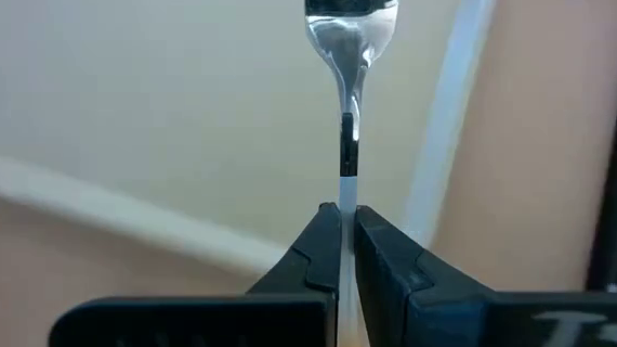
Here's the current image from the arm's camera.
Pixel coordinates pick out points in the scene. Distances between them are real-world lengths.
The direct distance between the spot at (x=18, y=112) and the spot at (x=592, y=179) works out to 47.4 cm.
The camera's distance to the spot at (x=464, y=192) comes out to 29.1 cm.
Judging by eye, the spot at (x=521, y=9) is 30.8 cm from the camera.
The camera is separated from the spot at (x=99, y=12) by 27.6 cm.
